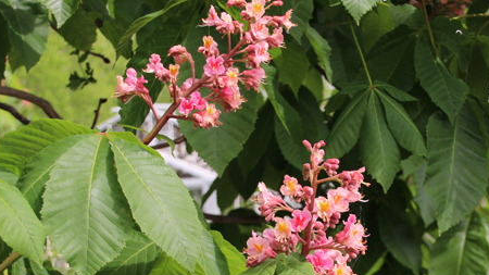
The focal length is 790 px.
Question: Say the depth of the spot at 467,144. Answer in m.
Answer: 0.777 metres

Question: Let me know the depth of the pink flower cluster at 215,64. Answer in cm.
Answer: 56.6 centimetres

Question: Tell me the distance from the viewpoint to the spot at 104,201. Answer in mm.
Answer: 500 millimetres

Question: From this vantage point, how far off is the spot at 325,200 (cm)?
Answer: 52.5 centimetres

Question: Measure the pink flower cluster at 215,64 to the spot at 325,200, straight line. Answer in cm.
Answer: 13.2 centimetres

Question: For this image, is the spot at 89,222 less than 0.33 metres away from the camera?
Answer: no

